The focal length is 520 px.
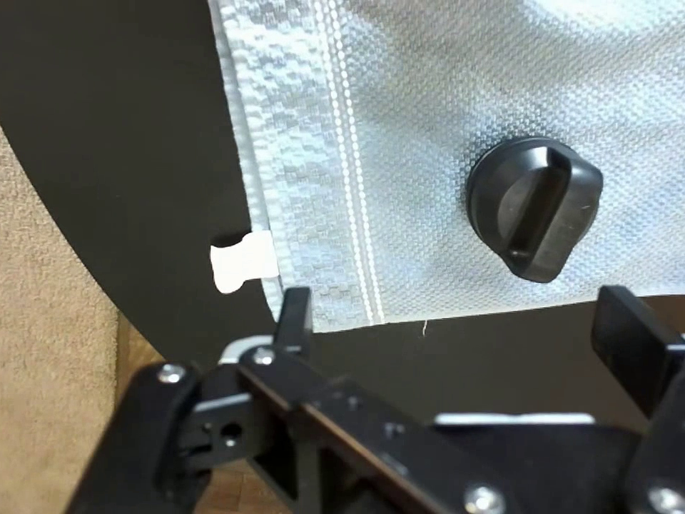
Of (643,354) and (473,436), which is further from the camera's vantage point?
(643,354)

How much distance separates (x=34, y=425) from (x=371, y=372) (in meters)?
1.342

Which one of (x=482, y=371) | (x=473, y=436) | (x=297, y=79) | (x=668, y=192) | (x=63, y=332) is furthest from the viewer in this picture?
(x=63, y=332)

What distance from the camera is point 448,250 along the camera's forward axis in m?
0.375

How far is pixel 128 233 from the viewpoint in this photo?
1.201ft

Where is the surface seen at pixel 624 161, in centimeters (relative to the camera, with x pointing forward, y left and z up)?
(35.0, -19.2, 6.5)

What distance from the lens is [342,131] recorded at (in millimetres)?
337

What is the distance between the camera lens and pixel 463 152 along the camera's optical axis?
0.345 metres

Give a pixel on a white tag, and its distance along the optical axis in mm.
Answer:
[242,264], 372 mm

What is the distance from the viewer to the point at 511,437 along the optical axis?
91 millimetres

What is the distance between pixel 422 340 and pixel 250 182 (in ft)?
0.590

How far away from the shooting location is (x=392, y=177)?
0.350 metres

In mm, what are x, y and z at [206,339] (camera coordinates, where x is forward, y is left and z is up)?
(404, 104, -63)

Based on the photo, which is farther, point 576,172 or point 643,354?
point 576,172

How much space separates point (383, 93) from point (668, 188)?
21.3 centimetres

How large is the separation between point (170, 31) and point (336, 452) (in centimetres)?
29.7

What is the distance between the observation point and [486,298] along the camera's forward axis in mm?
392

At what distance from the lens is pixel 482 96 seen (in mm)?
329
